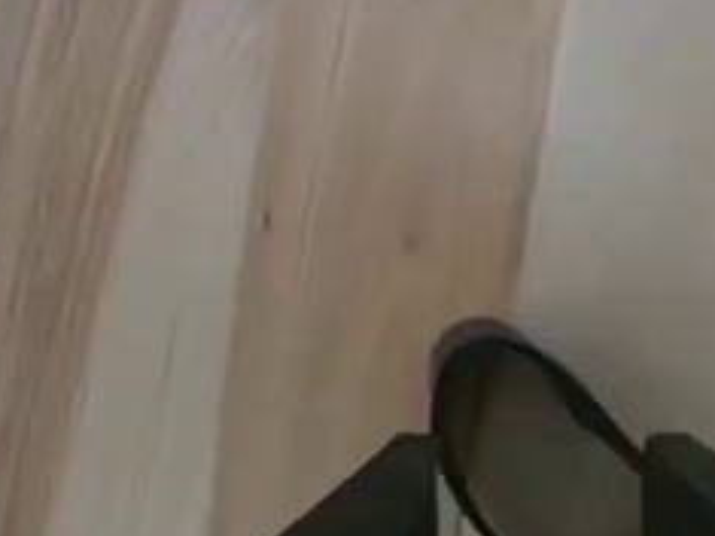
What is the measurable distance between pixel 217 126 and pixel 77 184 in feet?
0.076

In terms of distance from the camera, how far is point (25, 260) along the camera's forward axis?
0.514ft

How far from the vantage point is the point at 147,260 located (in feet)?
0.513

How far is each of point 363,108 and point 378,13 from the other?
1.5 centimetres

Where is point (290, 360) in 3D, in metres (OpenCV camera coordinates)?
(-0.010, 0.015, 0.157)

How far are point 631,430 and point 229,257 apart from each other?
7.0 cm

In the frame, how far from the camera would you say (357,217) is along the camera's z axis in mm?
155

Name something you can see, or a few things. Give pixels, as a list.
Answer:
- black band (543, 491)

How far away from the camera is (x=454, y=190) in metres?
0.155

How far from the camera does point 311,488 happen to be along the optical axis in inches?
6.22

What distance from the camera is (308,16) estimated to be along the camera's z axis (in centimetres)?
15.4

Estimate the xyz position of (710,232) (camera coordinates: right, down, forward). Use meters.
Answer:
(0.057, -0.006, 0.154)

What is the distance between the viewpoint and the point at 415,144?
15.4cm

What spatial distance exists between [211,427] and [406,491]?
75 millimetres

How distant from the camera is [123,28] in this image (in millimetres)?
154
